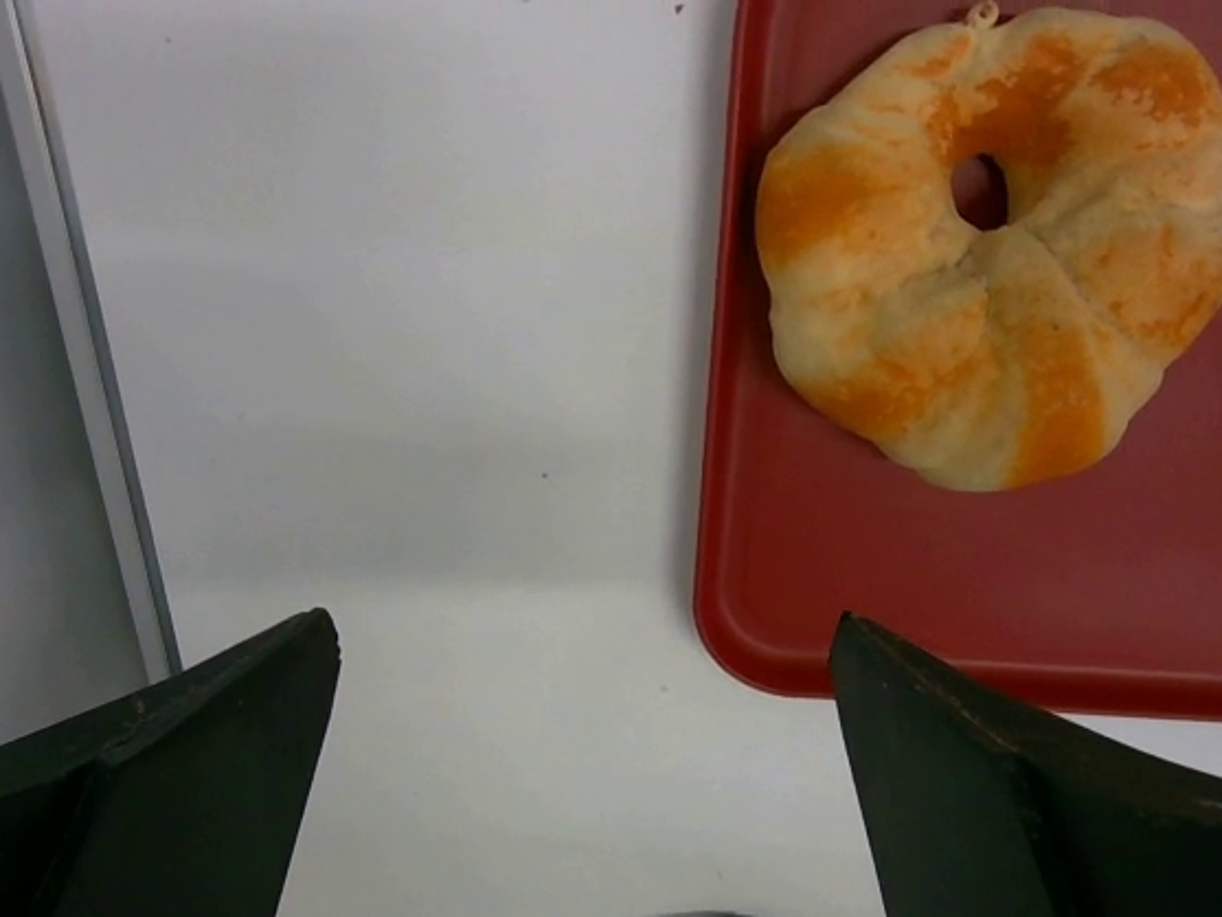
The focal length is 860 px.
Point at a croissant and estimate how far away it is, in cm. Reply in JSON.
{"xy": [994, 356], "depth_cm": 19.9}
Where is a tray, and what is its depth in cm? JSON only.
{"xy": [1141, 586], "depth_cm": 26.4}
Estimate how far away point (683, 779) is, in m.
0.310
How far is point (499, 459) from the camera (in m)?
0.264
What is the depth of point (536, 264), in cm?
24.0
